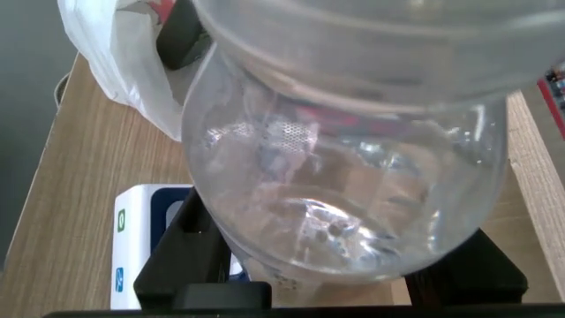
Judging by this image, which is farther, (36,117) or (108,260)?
(36,117)

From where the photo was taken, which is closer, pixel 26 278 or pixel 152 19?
pixel 26 278

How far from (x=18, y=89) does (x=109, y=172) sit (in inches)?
27.90

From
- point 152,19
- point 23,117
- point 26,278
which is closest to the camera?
point 26,278

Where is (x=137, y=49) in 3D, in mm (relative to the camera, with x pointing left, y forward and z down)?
(147, 293, -110)

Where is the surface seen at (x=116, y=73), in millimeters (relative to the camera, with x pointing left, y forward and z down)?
(136, 238, -70)

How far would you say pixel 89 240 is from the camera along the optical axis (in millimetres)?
258

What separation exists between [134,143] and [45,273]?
13.7 centimetres

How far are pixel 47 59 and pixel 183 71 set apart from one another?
2.357 feet

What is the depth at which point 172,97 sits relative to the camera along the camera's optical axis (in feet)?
1.045

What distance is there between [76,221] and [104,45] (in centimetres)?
15.6

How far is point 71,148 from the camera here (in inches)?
10.83

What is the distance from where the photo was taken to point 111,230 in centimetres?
26.9

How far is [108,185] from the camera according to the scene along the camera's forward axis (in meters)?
0.281

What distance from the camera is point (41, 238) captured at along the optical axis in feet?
0.796

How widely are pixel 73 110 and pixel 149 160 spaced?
0.282 feet

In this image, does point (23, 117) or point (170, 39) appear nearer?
point (170, 39)

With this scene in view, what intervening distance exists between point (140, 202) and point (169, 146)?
9.9 cm

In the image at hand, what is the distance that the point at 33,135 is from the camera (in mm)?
729

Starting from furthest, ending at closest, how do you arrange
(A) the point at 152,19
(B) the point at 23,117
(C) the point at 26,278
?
1. (B) the point at 23,117
2. (A) the point at 152,19
3. (C) the point at 26,278

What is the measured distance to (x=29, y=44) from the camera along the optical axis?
31.00 inches

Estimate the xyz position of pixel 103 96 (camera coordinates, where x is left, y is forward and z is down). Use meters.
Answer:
(0.190, 0.307, -0.065)

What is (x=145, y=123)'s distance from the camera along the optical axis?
32.1 cm
